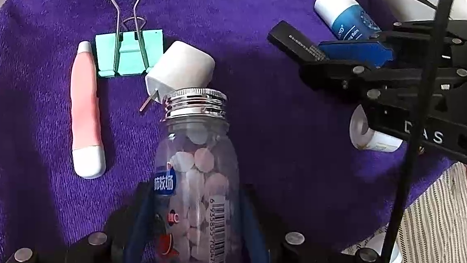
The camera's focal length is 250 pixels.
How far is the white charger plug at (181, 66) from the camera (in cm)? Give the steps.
Physical span: about 3.7 cm
Opposite edges: (145, 82), (210, 55)
Apparent span = sqrt((210 - 145)^2 + (82 - 55)^2) = 70 px
Distance from the camera = focal length * physical span / apparent span = 250 * 3.7 / 70 = 13.2 cm
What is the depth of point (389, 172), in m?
0.14
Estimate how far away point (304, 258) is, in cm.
6.5
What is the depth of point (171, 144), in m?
0.10
